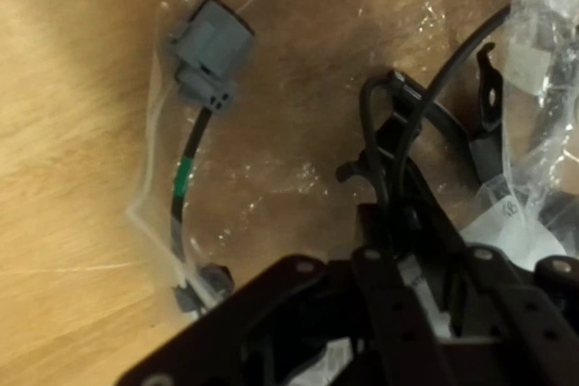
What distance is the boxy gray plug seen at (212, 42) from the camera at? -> Depth: 16.1 centimetres.
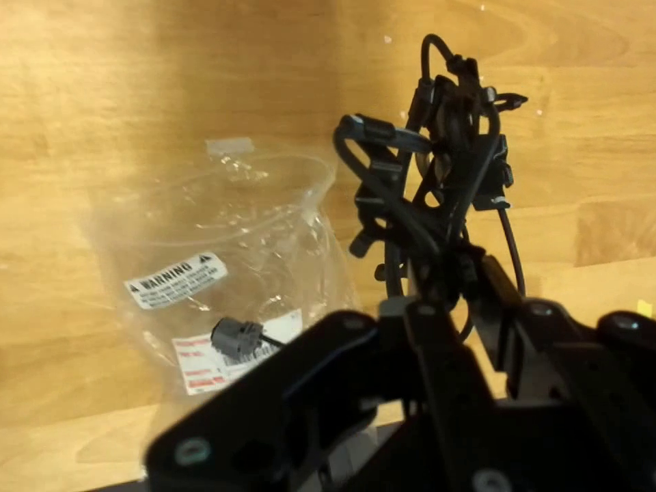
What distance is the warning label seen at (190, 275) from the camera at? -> Depth: 35.0 centimetres.
